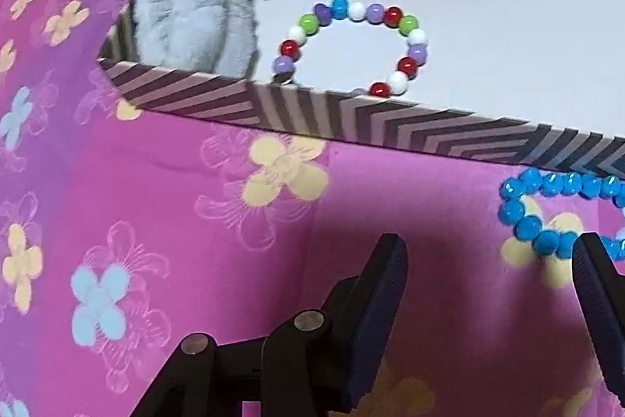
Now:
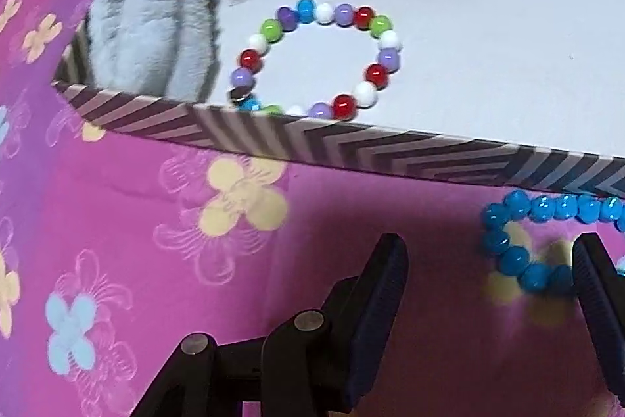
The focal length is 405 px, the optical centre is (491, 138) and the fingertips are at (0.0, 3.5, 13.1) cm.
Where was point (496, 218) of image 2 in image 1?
[513, 190]
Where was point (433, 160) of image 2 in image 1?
[464, 137]
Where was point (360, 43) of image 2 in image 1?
[389, 39]
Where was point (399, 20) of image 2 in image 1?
[425, 20]
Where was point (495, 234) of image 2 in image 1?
[512, 204]
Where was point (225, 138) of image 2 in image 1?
[275, 115]
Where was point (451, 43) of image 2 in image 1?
[470, 42]
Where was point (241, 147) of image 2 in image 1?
[287, 124]
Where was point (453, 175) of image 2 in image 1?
[478, 153]
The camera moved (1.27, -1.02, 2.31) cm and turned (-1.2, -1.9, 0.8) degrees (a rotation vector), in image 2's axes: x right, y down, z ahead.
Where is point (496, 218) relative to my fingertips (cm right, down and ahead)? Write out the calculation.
Match in image 1: (513, 190)
Lens distortion: small
Without the rotation = (513, 190) rotated by (1.2, 1.9, -0.8) degrees = (527, 181)
Parallax in y = 181 - 218 = -37 px
Pixels from centre = 181 - 138 = 43 px
Depth = (focal length * move down - pixels from centre * move ahead) / parallax = (405 * (-1.02) - 43 * 2.31) / (-37) = (-413.1 - 99.33) / (-37) = -512.43 / (-37) = 13.8 cm
Right of the camera = (x - centre x) * depth / focal length = (496 - 491) * 13.8 / 405 = 0.2 cm
Down from the camera = (y - centre y) * depth / focal length = (218 - 138) * 13.8 / 405 = 2.7 cm
From the fingertips = (right, down, depth) - fingertips = (0.2, 2.7, 13.8) - (0.0, 3.5, 13.1) = (0.2, -0.8, 0.7) cm
If I closed now, would that point be between the fingertips? maybe
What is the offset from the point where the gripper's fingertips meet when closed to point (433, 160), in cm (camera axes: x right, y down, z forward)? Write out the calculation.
Match in image 1: (464, 137)
Lens distortion: small
Without the rotation = (464, 137) rotated by (1.2, 1.9, -0.8) degrees = (477, 129)
Parallax in x = 477 - 433 = 44 px
Pixels from centre = 477 - 491 = -14 px
Depth = (focal length * move right - pixels from centre * move ahead) / parallax = (405 * 1.27 - (-14) * 2.31) / 44 = (514.35 - (-32.34)) / 44 = 546.69 / 44 = 12.4 cm
Right of the camera = (x - centre x) * depth / focal length = (433 - 491) * 12.4 / 405 = -1.8 cm
Down from the camera = (y - centre y) * depth / focal length = (160 - 138) * 12.4 / 405 = 0.7 cm
From the fingertips = (right, down, depth) - fingertips = (-1.8, 0.7, 12.4) - (0.0, 3.5, 13.1) = (-1.8, -2.8, -0.7) cm
If I closed now, would that point be between the fingertips? no
